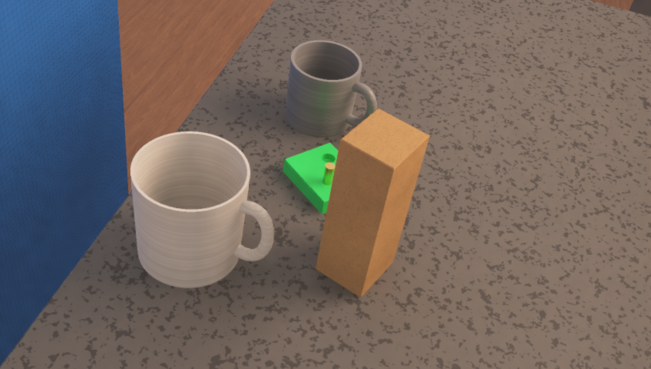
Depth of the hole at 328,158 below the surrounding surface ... 0.007 meters
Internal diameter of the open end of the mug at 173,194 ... 0.086 meters
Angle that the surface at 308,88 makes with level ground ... 90 deg
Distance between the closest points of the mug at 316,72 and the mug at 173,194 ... 0.145 meters
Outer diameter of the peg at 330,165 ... 0.009 meters
